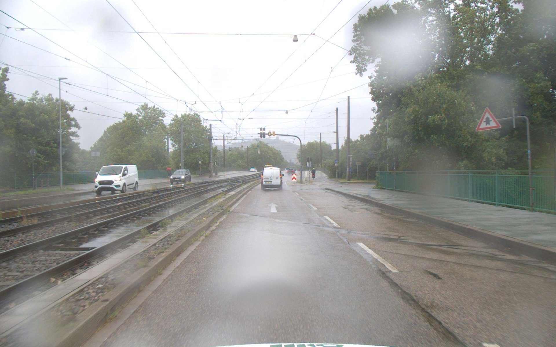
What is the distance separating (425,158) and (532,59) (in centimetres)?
1372

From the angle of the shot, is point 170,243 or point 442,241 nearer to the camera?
point 170,243

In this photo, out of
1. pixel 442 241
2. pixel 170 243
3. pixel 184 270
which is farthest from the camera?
pixel 442 241

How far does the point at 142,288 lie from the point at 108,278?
576 mm

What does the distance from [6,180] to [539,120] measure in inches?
1706

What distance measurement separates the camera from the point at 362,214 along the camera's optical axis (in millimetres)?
16595

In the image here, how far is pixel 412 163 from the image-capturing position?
29.6 metres

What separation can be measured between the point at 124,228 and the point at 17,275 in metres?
5.61

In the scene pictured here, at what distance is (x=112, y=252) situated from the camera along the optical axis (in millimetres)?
8868

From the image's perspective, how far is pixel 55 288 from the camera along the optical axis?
244 inches

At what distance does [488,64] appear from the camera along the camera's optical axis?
3579 cm

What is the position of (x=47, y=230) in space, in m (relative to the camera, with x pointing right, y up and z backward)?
(-6.16, -1.51, -12.27)

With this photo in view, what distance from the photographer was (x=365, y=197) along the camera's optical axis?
24.9 meters

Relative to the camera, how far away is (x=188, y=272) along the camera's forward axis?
7.02 meters

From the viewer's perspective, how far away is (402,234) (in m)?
11.3

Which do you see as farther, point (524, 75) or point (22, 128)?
point (22, 128)

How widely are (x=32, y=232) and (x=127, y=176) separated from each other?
74.5 ft

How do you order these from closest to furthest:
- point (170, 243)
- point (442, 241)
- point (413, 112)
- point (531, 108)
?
point (170, 243), point (442, 241), point (413, 112), point (531, 108)

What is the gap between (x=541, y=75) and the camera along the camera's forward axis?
132 feet

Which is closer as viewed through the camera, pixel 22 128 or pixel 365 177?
pixel 22 128

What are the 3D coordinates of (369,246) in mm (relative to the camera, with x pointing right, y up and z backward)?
(1803, -1501, -9679)

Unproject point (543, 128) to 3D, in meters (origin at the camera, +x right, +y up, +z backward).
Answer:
(19.35, 2.96, -34.66)

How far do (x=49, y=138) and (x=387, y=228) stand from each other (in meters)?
37.8
